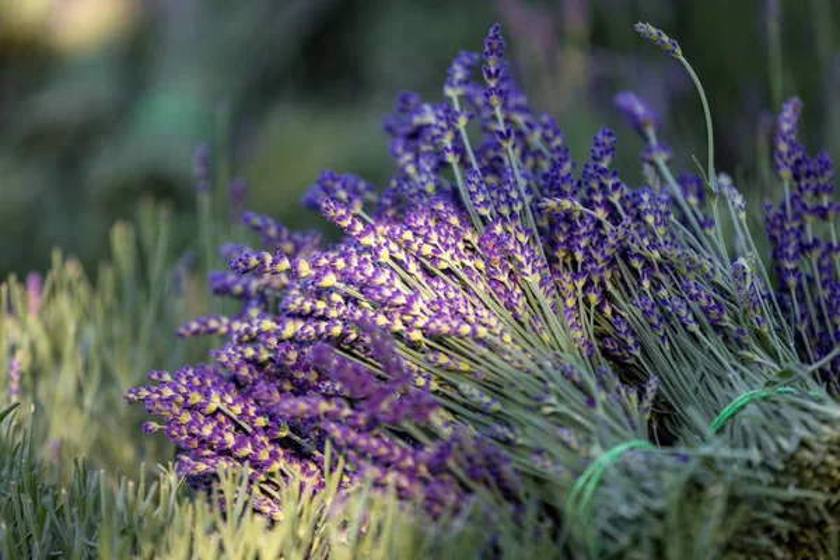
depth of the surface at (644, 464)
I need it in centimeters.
63 cm
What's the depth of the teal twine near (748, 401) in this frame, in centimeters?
67 cm
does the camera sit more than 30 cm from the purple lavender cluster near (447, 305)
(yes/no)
yes
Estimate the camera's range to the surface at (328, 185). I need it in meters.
0.82 m
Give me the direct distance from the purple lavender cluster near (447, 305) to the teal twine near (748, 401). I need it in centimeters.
18 cm
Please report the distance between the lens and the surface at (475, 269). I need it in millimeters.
729 mm
